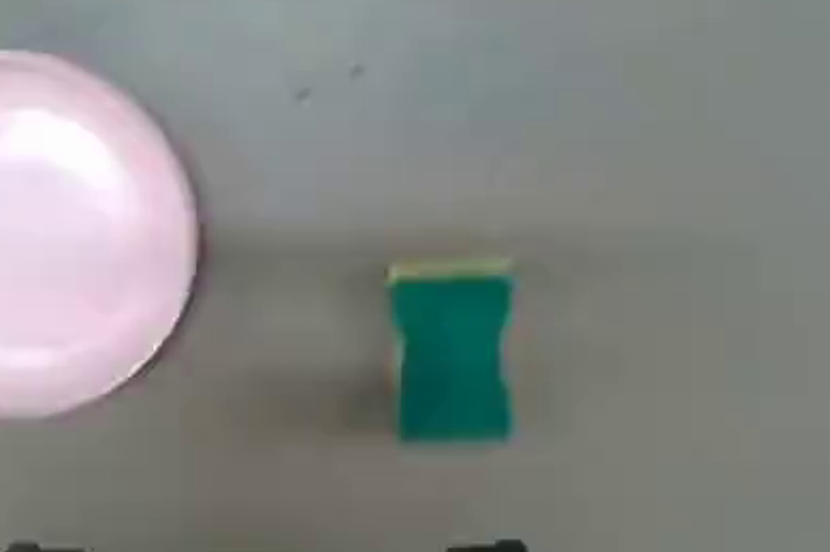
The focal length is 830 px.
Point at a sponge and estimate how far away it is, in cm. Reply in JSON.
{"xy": [451, 303], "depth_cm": 46.4}
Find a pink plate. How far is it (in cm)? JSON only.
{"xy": [9, 218], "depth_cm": 46.5}
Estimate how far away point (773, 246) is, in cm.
48.0
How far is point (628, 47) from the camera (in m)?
0.456
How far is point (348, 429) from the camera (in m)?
0.499
